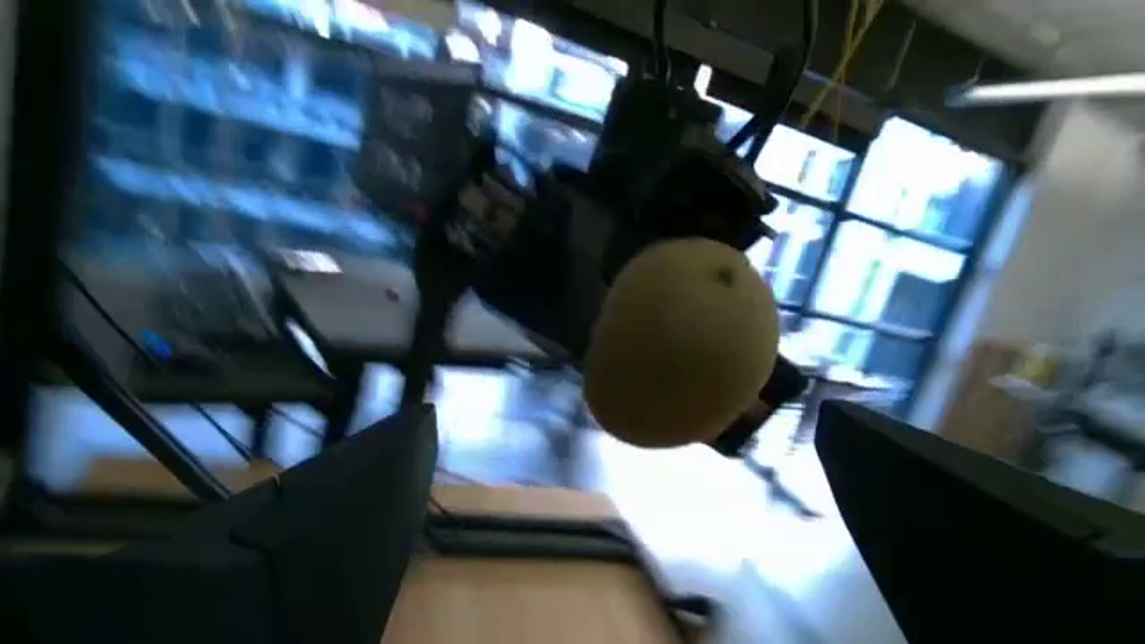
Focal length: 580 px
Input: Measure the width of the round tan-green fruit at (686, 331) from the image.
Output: 5 centimetres.
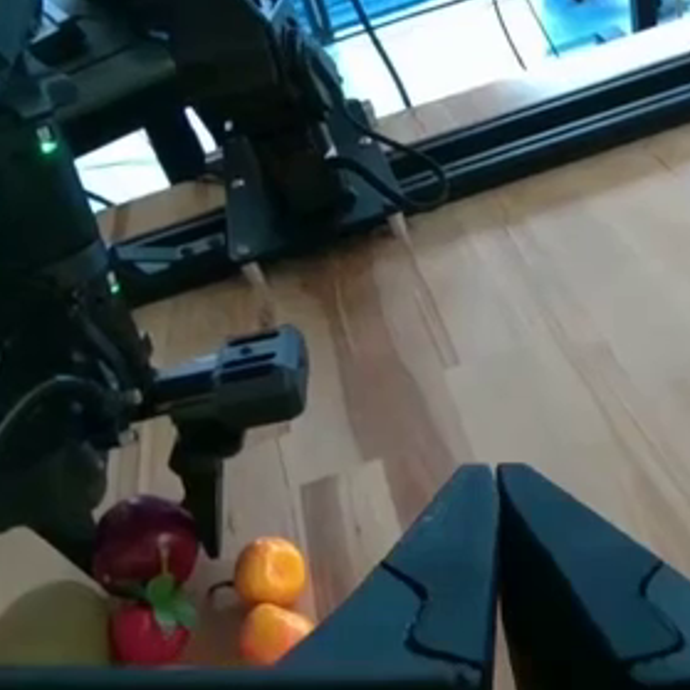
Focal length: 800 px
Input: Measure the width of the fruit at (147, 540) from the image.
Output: 4 centimetres.
